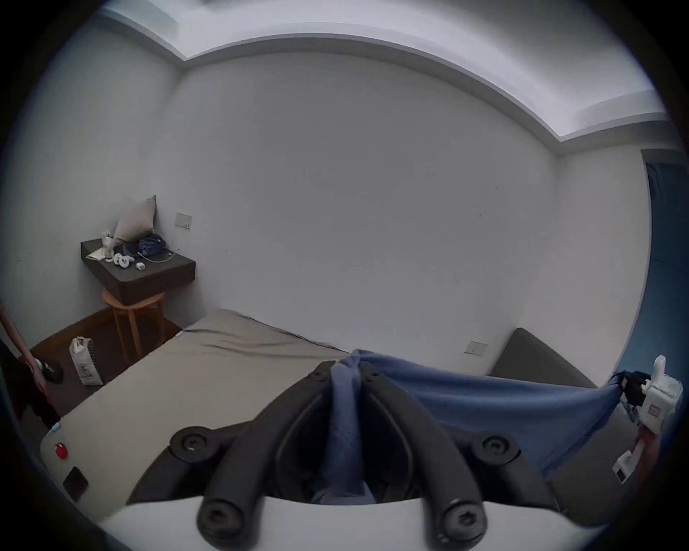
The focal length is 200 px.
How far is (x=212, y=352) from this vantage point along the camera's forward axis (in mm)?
810

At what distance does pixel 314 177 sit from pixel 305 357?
3.206 feet

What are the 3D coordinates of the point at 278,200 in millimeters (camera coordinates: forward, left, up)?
(1048, 368, 423)

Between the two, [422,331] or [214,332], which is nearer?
[214,332]

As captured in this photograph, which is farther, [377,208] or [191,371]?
[377,208]

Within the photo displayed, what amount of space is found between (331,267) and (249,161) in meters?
0.808

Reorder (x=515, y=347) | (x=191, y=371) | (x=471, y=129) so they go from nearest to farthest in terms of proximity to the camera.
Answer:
(x=191, y=371)
(x=471, y=129)
(x=515, y=347)

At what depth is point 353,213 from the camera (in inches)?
40.79

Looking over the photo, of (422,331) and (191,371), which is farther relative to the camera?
(422,331)

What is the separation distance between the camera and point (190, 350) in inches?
29.52

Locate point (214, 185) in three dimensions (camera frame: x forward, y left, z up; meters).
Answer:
(1.049, 0.829, 0.579)

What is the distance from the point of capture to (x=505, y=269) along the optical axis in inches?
40.28

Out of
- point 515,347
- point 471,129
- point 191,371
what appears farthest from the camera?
point 515,347

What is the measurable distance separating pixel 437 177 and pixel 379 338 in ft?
3.247

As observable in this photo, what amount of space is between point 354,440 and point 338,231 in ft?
3.400

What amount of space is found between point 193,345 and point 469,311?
1.558 m

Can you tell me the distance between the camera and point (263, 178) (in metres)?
1.026

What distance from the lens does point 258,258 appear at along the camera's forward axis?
1131 mm

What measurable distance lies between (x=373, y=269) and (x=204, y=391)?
3.261 feet

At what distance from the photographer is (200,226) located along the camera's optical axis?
1.116 m

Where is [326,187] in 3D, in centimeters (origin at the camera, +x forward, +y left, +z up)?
(101.5, 9.8, 47.4)

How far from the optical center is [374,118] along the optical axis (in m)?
0.903

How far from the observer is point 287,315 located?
1.195 metres
